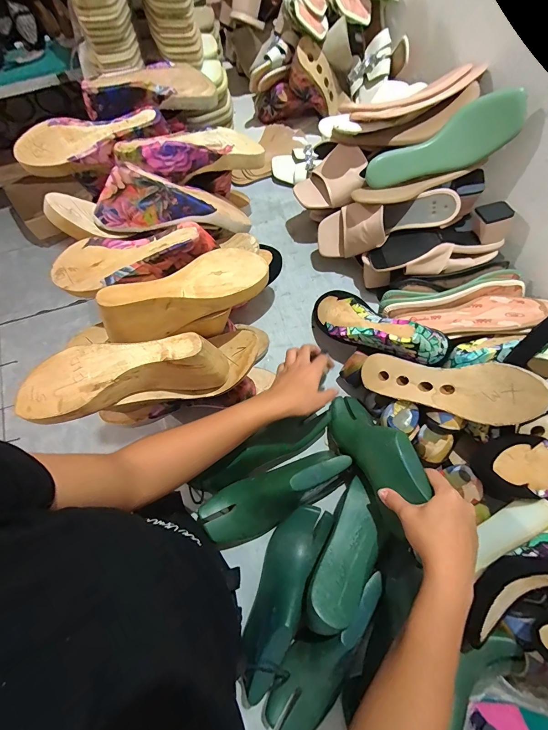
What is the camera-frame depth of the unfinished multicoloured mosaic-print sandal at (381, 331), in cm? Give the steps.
Edge pixels: (315, 305), (444, 360)
True span parallel to the image plane ≈ 23.1 cm
Apparent span = √((444 − 315)² + (360 − 305)²) = 140 px
Focal length ≈ 330 px
Distance = focal length × true span ÷ apparent span = 330 × 23.1 ÷ 140 = 54.5 cm
